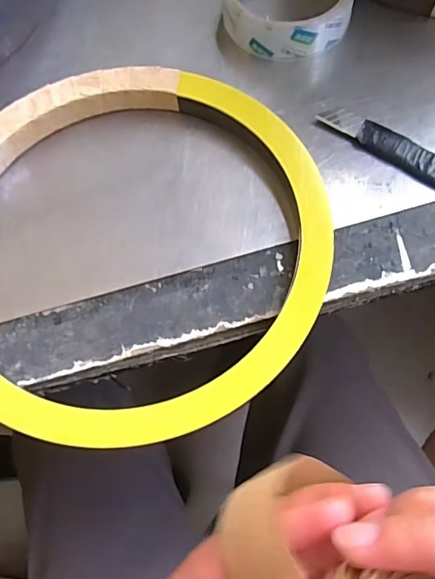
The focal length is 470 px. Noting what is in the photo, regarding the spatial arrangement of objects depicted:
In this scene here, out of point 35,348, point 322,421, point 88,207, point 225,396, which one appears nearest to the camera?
point 225,396

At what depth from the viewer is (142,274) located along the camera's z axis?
0.280 meters

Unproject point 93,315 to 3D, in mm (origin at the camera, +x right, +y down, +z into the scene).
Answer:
(-69, 15, 271)

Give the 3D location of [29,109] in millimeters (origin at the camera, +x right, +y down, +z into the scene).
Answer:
(-112, -107, 306)

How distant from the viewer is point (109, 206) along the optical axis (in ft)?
0.988

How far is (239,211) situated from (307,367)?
23.1cm

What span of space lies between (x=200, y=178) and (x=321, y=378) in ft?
0.806

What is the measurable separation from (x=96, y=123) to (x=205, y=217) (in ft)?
0.333

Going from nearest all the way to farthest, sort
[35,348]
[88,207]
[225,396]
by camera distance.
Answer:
[225,396]
[35,348]
[88,207]

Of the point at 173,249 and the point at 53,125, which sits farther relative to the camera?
the point at 53,125

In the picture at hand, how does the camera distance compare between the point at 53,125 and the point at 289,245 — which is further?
the point at 53,125

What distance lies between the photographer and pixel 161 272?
0.914 ft

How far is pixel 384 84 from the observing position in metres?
0.314

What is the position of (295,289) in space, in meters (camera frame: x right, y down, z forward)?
(0.042, 0.001, 0.248)

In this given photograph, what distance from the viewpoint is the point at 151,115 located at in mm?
320

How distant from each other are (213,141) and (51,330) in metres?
0.152

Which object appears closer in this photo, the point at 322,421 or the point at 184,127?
the point at 184,127

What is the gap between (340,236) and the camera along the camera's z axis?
276mm

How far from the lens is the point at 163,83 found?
0.307 m

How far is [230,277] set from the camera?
27.4cm

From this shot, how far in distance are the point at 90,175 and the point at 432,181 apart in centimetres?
21.0

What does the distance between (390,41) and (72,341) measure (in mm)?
289

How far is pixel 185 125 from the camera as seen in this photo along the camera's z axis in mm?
316
